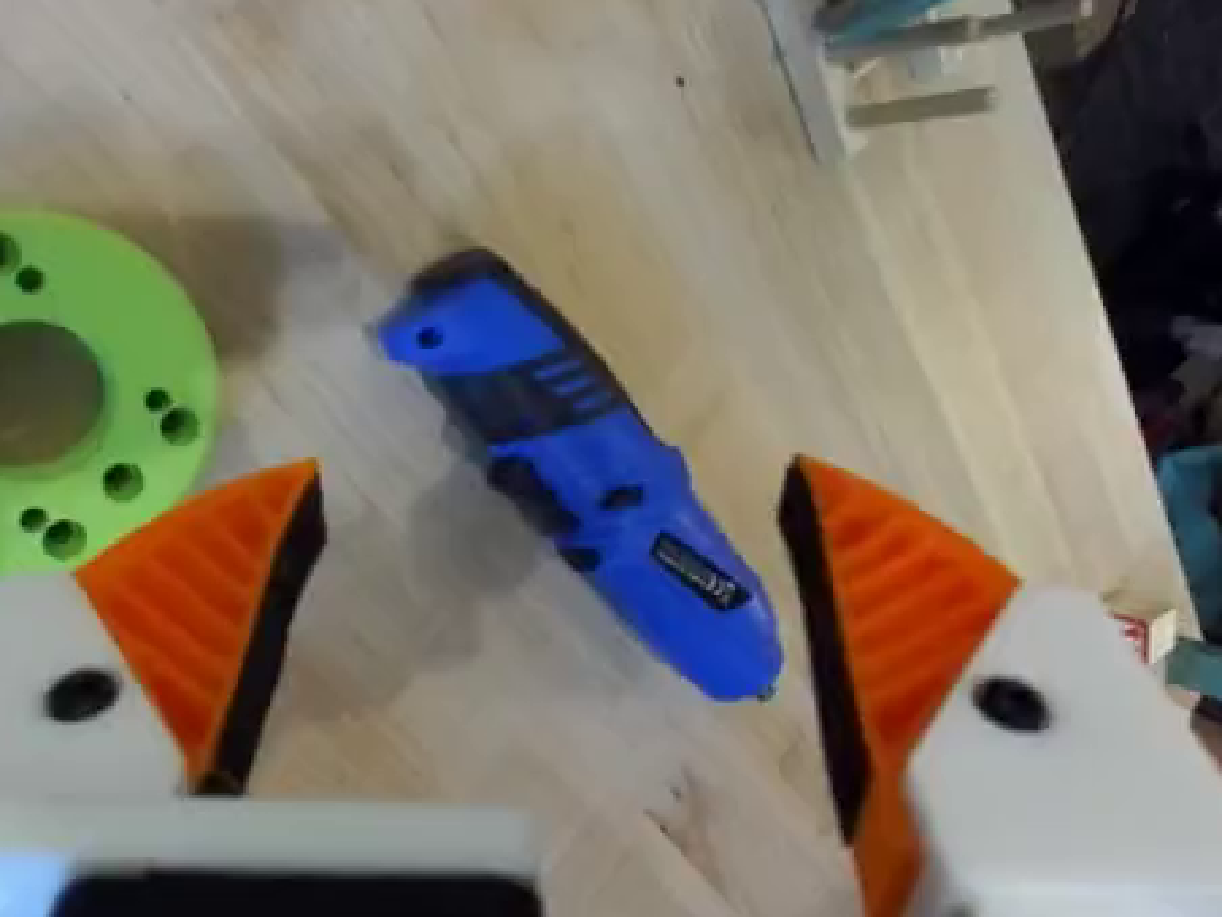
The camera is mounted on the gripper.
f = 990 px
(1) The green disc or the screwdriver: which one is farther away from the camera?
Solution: screwdriver
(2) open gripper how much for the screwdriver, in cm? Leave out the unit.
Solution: 4.6
